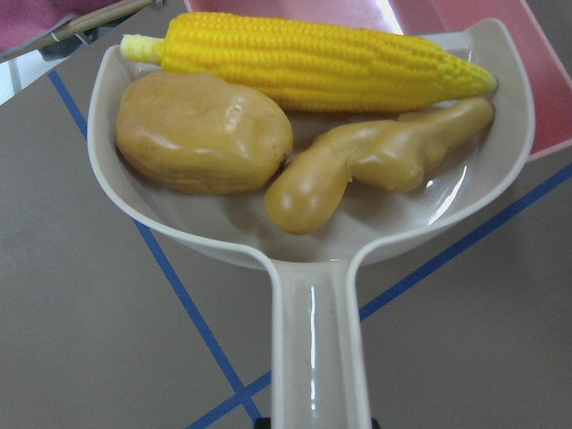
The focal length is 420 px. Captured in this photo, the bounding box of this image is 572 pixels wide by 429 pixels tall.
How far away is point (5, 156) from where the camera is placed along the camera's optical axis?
440 millimetres

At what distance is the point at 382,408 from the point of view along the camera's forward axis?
367 millimetres

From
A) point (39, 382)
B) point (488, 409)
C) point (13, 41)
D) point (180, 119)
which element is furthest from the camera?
point (13, 41)

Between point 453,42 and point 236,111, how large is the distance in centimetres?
13.3

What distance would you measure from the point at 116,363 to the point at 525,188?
16.38 inches

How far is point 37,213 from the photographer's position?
1.399 feet

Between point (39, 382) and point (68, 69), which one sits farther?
point (68, 69)

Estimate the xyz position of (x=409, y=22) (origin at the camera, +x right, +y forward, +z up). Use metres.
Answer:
(0.118, 0.399, 0.187)

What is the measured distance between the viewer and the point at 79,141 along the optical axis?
0.43 m

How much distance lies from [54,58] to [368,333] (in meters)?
0.44

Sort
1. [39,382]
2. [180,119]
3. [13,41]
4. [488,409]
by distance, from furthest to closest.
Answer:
[13,41] → [39,382] → [488,409] → [180,119]

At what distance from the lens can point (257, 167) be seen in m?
0.19

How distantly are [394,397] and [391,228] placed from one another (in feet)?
0.73

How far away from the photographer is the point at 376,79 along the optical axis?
0.20 meters

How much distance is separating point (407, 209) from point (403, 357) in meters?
0.21

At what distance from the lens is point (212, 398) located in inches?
15.04

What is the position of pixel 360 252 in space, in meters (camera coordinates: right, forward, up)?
(0.027, 0.151, -0.013)

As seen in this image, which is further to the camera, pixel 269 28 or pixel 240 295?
pixel 240 295

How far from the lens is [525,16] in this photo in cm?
30.5

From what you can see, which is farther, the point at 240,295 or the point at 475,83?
the point at 240,295

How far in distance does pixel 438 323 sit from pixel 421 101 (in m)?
0.23

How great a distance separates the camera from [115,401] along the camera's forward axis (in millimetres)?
391

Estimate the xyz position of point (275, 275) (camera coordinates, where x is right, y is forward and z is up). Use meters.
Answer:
(-0.004, 0.150, -0.021)
